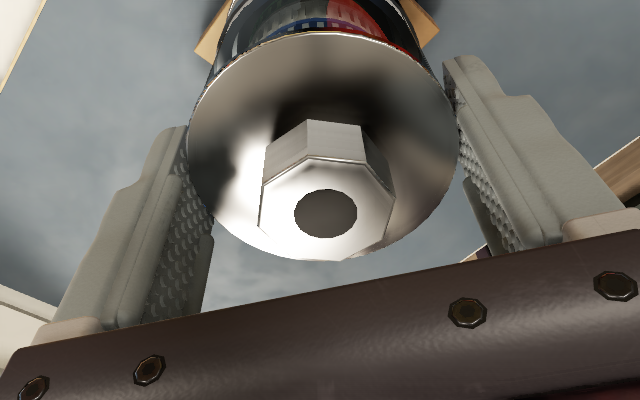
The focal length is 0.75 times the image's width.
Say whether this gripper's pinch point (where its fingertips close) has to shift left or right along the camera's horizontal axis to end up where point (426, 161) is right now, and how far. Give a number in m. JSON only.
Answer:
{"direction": "right", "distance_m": 0.029}

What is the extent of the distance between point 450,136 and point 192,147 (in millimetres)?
70

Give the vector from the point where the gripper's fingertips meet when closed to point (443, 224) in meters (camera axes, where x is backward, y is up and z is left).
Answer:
(-0.163, -0.037, -0.080)

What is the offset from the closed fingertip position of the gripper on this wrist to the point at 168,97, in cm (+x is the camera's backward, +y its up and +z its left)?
(-10.1, 3.3, 8.0)

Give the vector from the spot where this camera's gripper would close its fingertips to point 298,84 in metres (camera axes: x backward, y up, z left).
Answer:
(0.034, 0.007, 0.006)

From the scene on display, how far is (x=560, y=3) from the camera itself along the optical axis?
23.0 cm

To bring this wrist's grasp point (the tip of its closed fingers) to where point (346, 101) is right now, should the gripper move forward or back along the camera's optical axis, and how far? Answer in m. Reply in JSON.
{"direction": "back", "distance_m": 0.031}

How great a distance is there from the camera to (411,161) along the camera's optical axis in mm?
133

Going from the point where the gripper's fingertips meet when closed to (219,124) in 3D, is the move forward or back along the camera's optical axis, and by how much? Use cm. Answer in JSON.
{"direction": "back", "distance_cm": 2.6}

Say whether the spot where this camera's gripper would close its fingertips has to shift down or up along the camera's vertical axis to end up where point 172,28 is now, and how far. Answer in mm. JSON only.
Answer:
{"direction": "up", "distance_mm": 61}

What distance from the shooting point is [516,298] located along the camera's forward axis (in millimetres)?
60

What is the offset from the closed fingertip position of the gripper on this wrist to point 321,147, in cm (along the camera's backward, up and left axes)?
(3.9, -0.9, 0.0)

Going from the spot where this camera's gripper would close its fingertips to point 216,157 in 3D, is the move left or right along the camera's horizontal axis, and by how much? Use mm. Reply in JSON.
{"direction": "left", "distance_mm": 29}

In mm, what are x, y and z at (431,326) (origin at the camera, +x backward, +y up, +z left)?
(-60, -16, -14)

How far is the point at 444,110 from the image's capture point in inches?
4.97

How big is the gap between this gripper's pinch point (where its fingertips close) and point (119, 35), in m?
0.139

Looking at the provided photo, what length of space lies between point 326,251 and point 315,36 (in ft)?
0.179

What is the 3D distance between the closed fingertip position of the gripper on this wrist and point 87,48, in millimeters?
152

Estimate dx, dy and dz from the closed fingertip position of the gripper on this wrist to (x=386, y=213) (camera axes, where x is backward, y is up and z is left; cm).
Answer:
(3.1, -2.5, -1.6)
